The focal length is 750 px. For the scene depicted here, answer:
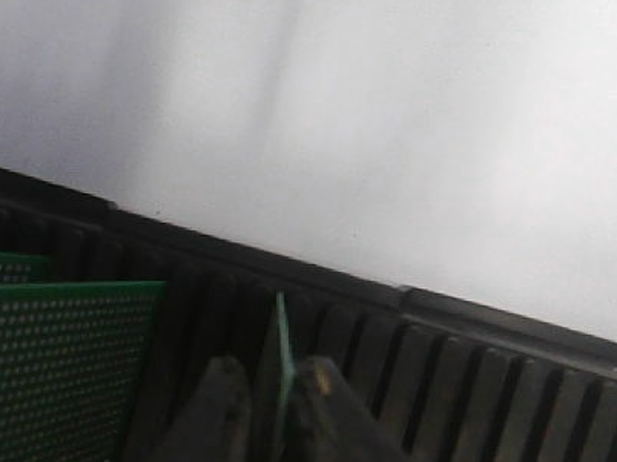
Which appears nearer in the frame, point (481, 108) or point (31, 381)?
point (31, 381)

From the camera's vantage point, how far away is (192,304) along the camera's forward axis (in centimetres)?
17.9

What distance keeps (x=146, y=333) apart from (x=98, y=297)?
24 millimetres

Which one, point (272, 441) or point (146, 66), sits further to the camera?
point (146, 66)

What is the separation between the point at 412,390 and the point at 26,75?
0.453 feet

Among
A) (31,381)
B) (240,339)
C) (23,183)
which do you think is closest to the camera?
(31,381)

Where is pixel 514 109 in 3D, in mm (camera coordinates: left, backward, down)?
(-58, -218, -34)

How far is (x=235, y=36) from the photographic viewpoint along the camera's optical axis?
8.53 inches

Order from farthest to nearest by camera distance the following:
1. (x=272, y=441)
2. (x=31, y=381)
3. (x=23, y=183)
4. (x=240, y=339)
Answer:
(x=23, y=183) > (x=240, y=339) > (x=31, y=381) > (x=272, y=441)

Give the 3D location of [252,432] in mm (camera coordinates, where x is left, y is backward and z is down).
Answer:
(8, -111, 30)

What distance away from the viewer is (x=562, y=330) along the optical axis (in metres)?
0.215

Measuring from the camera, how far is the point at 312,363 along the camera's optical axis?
0.119 meters

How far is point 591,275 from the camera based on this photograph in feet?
0.712

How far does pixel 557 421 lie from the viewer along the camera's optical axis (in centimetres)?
17.9

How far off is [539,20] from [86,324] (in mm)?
151

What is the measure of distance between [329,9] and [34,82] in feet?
0.286

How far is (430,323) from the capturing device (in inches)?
7.93

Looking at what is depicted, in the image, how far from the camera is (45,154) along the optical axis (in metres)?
0.213

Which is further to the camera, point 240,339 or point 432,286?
point 432,286

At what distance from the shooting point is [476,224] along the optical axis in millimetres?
217

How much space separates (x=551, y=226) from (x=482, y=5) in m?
0.066

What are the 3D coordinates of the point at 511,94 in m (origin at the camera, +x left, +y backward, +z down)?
(-0.057, -0.219, -0.039)
